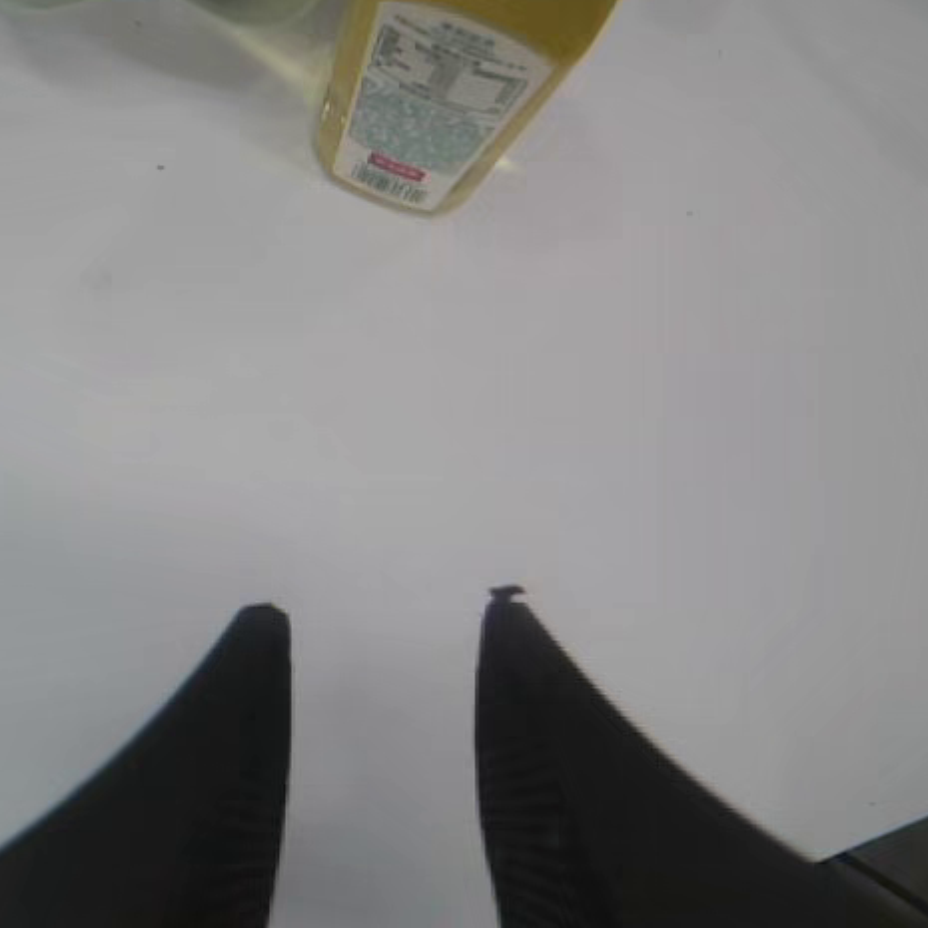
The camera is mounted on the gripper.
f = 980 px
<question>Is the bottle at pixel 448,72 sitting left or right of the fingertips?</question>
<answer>right</answer>
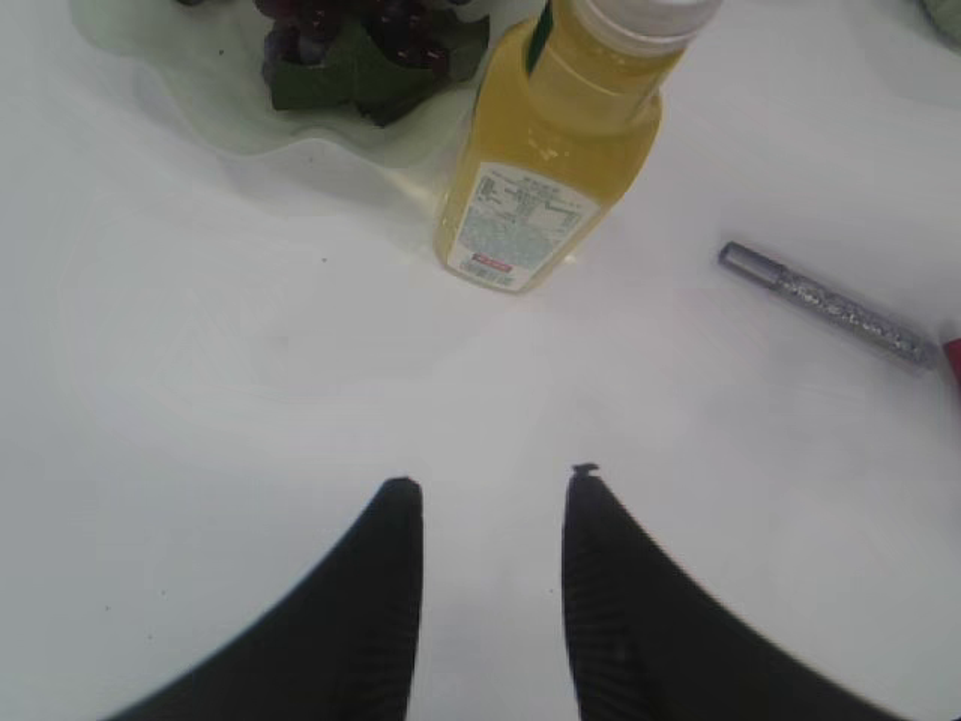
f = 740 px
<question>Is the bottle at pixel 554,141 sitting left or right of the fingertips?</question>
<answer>right</answer>
